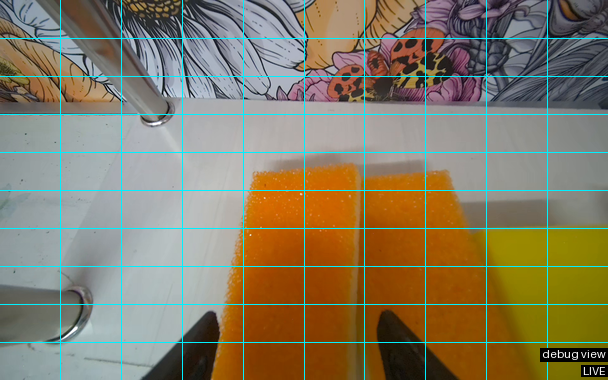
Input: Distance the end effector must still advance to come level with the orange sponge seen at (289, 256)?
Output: 2.8 centimeters
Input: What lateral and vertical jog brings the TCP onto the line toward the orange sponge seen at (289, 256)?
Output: left 0.6 centimeters and up 1.0 centimeters
